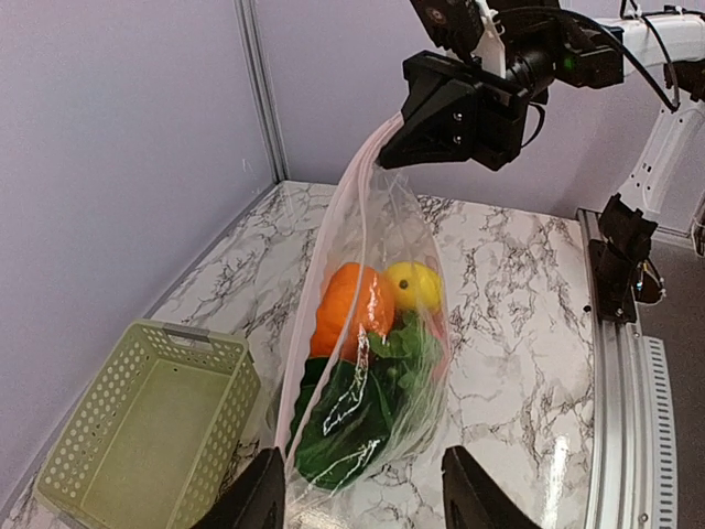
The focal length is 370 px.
Between the spot at pixel column 236, row 166 and the spot at pixel column 65, row 312, the lens is nearest to the spot at pixel column 65, row 312.
The camera sees the spot at pixel column 507, row 195 at a depth of 75.5 cm.
The distance from the camera to the spot at pixel column 147, row 18 comes out to 46.5 cm.
The real-world distance between the spot at pixel column 161, row 435 and the spot at pixel column 236, row 166 is approximately 58.8 cm.
Relative to the camera, the spot at pixel column 537, row 325 sits at a depth of 49.8 cm.
